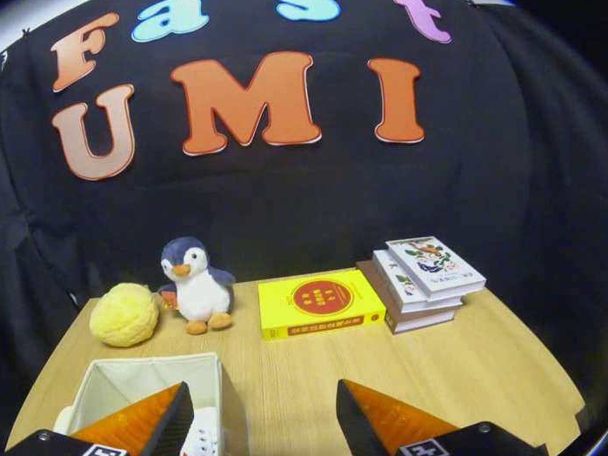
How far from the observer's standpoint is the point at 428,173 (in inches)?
30.76

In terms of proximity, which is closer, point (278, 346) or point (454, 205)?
point (278, 346)

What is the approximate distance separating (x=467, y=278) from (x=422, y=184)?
358 mm

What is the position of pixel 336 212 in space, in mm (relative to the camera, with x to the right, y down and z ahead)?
(90, -50, 794)

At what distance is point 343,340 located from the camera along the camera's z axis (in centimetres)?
51.9

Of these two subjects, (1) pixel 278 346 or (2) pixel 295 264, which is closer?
(1) pixel 278 346

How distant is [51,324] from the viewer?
0.703 meters

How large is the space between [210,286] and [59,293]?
753 millimetres

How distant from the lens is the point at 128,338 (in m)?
0.468

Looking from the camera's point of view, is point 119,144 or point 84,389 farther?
point 119,144

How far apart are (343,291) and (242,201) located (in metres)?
0.378

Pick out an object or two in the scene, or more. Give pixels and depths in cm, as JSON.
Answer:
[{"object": "penguin toy", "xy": [197, 285], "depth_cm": 54.7}, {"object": "open fabric storage box", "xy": [208, 381], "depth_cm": 29.4}, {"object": "wooden desk", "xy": [461, 374], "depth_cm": 39.7}, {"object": "yellow plush ball", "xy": [124, 314], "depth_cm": 47.3}, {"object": "yellow book", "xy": [319, 304], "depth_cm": 58.2}]

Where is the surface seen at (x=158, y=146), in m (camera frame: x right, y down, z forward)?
(-0.375, -0.267, 0.671)

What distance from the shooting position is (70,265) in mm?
758

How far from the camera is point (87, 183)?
67.7cm

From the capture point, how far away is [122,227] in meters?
0.746

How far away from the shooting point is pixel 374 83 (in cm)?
67.2

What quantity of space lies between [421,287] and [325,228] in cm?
34.1
